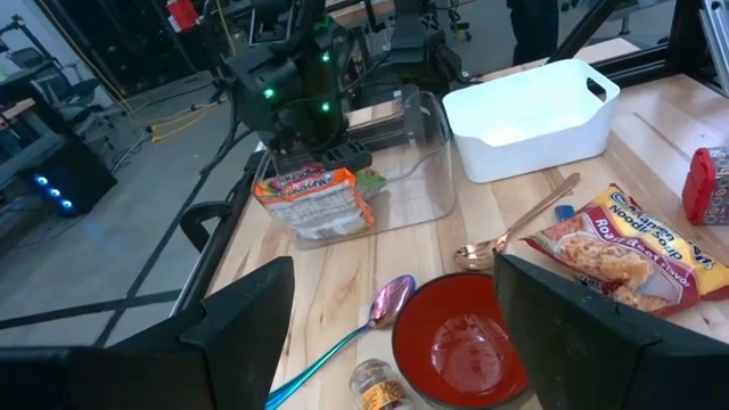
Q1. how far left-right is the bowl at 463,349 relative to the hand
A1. In the left-right direction, the bowl at 463,349 is displaced from the claw by 6.9 centimeters right.

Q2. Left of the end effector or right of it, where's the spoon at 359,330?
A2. Measured against the claw, the spoon at 359,330 lies left.

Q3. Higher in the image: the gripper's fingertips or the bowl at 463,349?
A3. The gripper's fingertips are higher in the image.

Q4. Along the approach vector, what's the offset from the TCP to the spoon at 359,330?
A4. Along where the gripper points, the separation between its tips and the spoon at 359,330 is 22.1 centimeters.

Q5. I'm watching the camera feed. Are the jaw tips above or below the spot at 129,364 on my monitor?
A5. In the image, the jaw tips are above the spot at 129,364.

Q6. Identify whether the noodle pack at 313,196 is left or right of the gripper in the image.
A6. The noodle pack at 313,196 lies to the gripper's left.

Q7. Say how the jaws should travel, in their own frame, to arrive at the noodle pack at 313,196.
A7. In the gripper frame, the offset from the fingertips to the noodle pack at 313,196 is 7.7 centimeters left, 8.5 centimeters down and 33.5 centimeters forward.

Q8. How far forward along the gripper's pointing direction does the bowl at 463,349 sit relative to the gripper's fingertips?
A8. The fingertips would draw level with the bowl at 463,349 after a forward move of 15.0 centimeters.

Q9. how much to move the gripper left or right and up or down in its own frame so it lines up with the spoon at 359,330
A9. The alignment correction needed for the spoon at 359,330 in the end effector's frame is 1.9 centimeters left and 19.5 centimeters down.

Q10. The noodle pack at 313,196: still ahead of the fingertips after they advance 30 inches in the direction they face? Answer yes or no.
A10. No.

